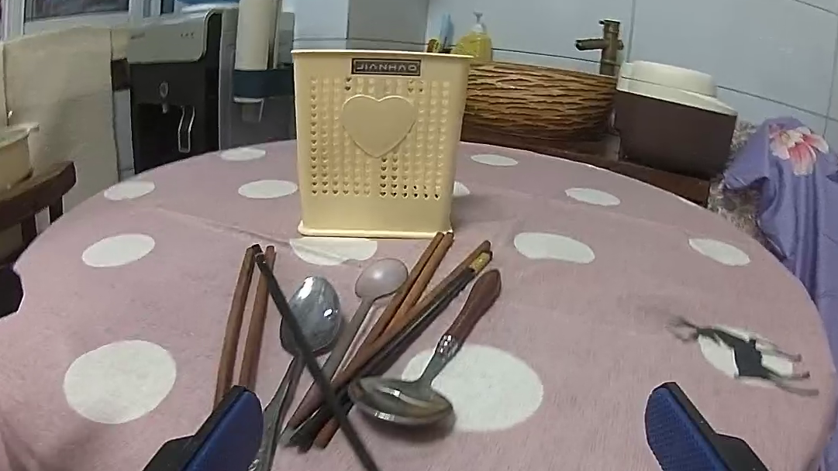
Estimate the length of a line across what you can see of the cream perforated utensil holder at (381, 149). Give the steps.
True size ≈ 12.8 cm
Edges: (297, 142), (456, 145)
Size in pixels = √((456 − 297)² + (145 − 142)²) = 159 px
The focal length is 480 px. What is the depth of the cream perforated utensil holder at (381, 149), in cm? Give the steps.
Distance from the camera = focal length × true size / size in pixels = 480 × 12.8 / 159 = 38.6 cm
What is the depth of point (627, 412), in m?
0.218
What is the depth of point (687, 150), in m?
0.735
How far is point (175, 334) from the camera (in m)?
0.243
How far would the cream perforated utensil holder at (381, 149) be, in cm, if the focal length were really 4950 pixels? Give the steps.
Distance from the camera = focal length × true size / size in pixels = 4950 × 12.8 / 159 = 398.5 cm
